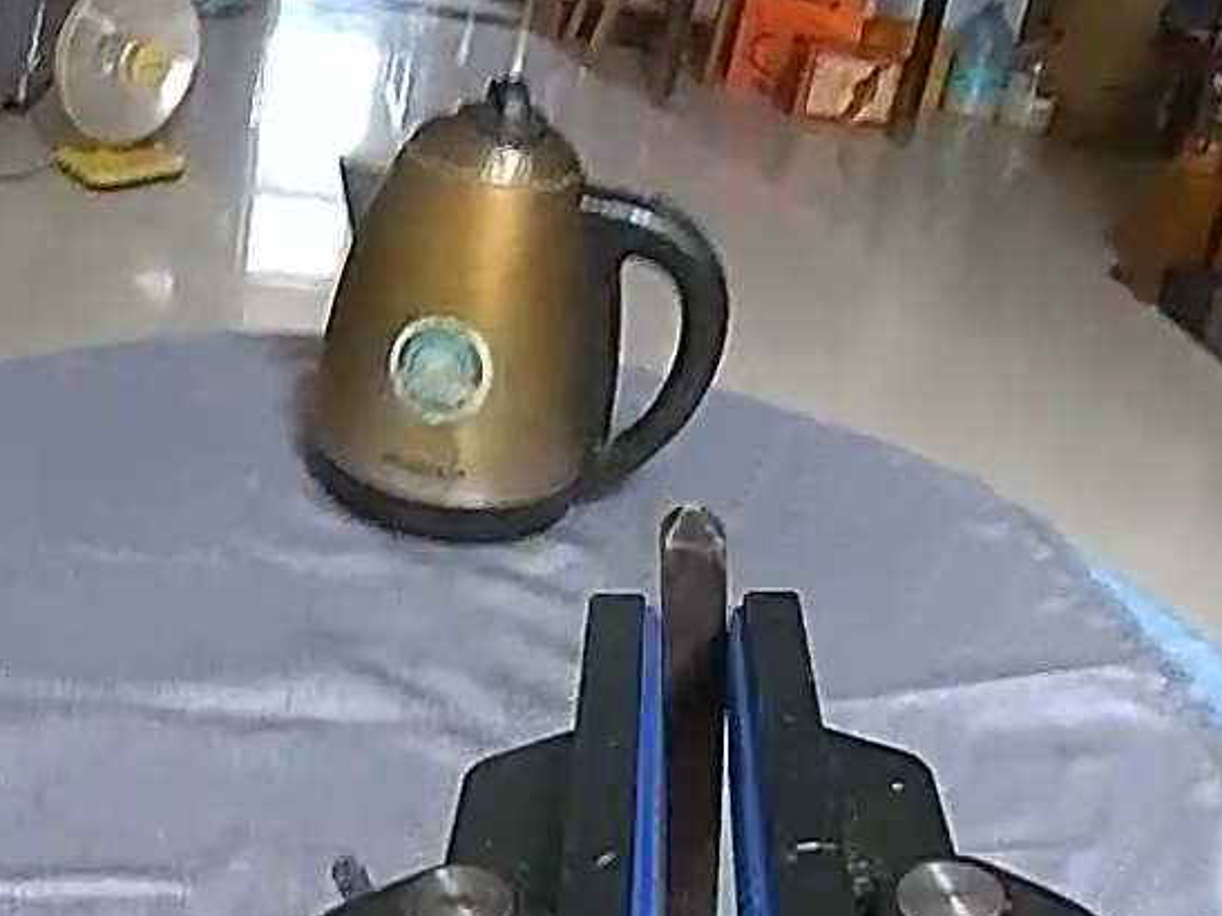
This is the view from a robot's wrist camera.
the brass kettle width, estimated (m): 0.21
direct distance the grey cloth near x=1, y=716–the brass kettle near x=485, y=334 (m): 0.30
the grey cloth depth from viewpoint (m): 0.50
